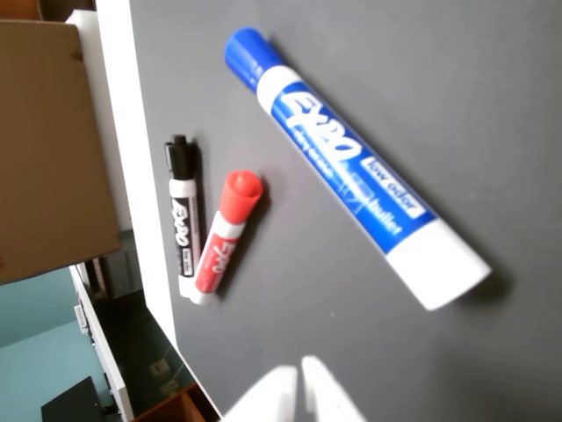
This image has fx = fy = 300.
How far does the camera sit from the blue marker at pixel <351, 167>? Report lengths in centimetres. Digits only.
9.2

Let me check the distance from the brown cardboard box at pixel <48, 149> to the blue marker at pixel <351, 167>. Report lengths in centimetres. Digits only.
64.1

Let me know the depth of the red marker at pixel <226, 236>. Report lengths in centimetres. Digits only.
17.2

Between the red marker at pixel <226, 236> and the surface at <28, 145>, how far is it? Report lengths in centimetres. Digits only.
56.0

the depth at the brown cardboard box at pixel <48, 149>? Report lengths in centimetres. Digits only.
54.9

